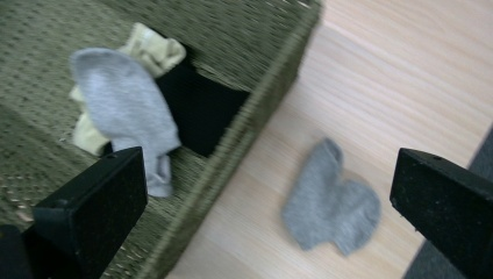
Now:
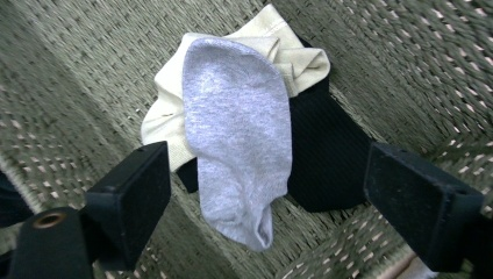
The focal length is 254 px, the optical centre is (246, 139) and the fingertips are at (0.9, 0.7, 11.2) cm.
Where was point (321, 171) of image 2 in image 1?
[199, 121]
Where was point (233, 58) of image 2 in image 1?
[105, 61]
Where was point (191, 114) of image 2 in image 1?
[91, 107]
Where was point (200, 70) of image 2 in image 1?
[87, 75]
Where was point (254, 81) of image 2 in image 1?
[126, 72]
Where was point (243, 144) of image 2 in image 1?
[130, 115]
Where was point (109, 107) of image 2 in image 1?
[51, 129]
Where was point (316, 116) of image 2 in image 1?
[181, 85]
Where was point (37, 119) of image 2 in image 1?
out of view
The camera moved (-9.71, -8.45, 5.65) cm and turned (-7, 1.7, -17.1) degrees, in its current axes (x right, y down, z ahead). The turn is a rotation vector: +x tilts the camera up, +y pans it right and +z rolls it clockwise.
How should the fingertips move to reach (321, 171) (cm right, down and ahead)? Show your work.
Match in image 1: (199, 121)
Lens distortion: small
Without the rotation = (199, 121) rotated by (7, -1.7, 17.1) degrees = (203, 75)
Shift in x = 203 - 321 = -118 px
Pixels from centre = 203 - 246 = -43 px
Depth = (focal length * move right - pixels from centre * move ahead) / shift = (254 * (-9.71) - (-43) * 5.65) / (-118) = (-2466.34 - (-242.95)) / (-118) = -2223.39 / (-118) = 18.8 cm
Right of the camera = (x - centre x) * depth / focal length = (321 - 246) * 18.8 / 254 = 5.6 cm
Down from the camera = (y - centre y) * depth / focal length = (171 - 139) * 18.8 / 254 = 2.4 cm
From the fingertips = (right, down, depth) - fingertips = (5.6, 2.4, 18.8) - (0.9, 0.7, 11.2) = (4.7, 1.7, 7.6) cm
Between the fingers? no
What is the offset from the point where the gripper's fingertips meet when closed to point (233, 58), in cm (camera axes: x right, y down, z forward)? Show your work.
Match in image 1: (105, 61)
Lens distortion: small
Without the rotation = (105, 61) rotated by (7, -1.7, 17.1) degrees = (123, -19)
Shift in x = 123 - 233 = -110 px
Pixels from centre = 123 - 246 = -123 px
Depth = (focal length * move right - pixels from centre * move ahead) / shift = (254 * (-9.71) - (-123) * 5.65) / (-110) = (-2466.34 - (-694.95)) / (-110) = -1771.39 / (-110) = 16.1 cm
Right of the camera = (x - centre x) * depth / focal length = (233 - 246) * 16.1 / 254 = -0.8 cm
Down from the camera = (y - centre y) * depth / focal length = (58 - 139) * 16.1 / 254 = -5.1 cm
From the fingertips = (right, down, depth) - fingertips = (-0.8, -5.1, 16.1) - (0.9, 0.7, 11.2) = (-1.7, -5.8, 4.9) cm
Between the fingers? no
